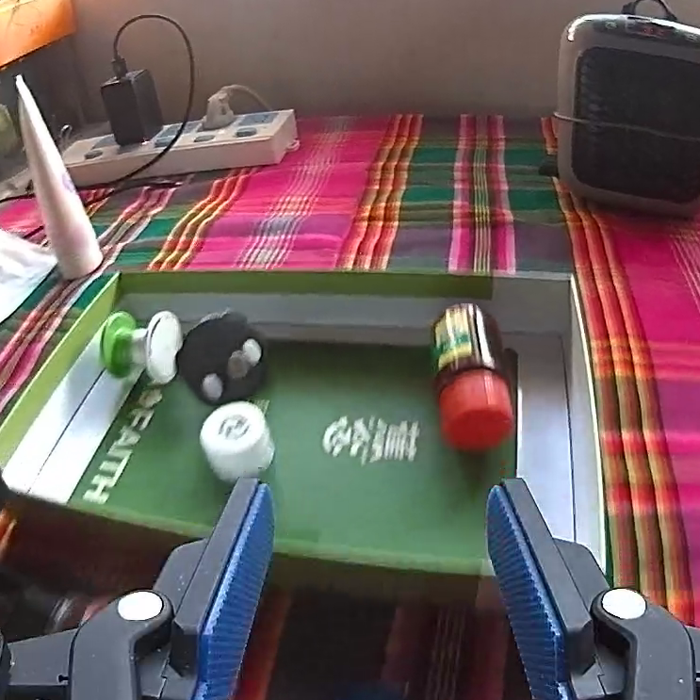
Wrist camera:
**If the arm was aimed at the orange cap located at column 475, row 406 but stopped at the white cap located at column 235, row 431, on which side of its target did it miss, right or left?**
left

**Is a leftward move in the image the correct choice for getting from the orange cap located at column 475, row 406 to the white cap located at column 235, row 431?**
yes

